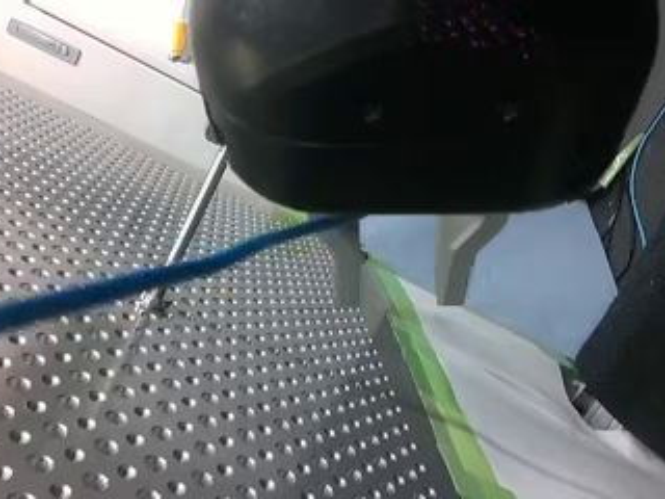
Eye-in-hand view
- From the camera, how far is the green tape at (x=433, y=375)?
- 50.9 centimeters
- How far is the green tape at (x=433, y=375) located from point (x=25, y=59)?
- 95.0 centimeters
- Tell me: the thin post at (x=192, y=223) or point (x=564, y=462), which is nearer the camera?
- the thin post at (x=192, y=223)
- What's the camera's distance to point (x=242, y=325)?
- 41.7 centimeters
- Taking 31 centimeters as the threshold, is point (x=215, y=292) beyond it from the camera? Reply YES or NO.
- YES
